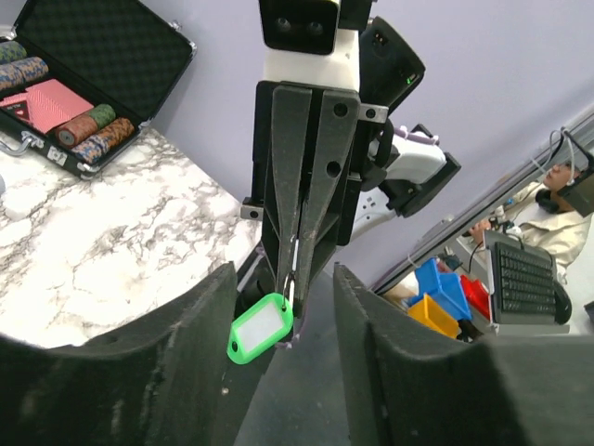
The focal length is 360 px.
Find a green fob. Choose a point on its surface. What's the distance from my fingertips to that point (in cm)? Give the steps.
Where the fingertips would meet: at (283, 273), depth ~ 14.9 cm
Green fob: at (266, 322), depth ~ 17.7 cm
Ahead = object depth - fingertip depth = 17.7 - 14.9 = 2.8 cm
Right of the fingertips ~ -1.0 cm
Down from the fingertips ~ 2.8 cm
Distance = sqrt(ahead**2 + right**2 + down**2) = sqrt(2.8**2 + (-1.0)**2 + 2.8**2) = 4.1 cm
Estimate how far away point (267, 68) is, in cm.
21.8
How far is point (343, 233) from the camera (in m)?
0.248
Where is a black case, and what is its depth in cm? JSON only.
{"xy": [109, 50], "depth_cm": 75.4}
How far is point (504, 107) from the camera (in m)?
0.706
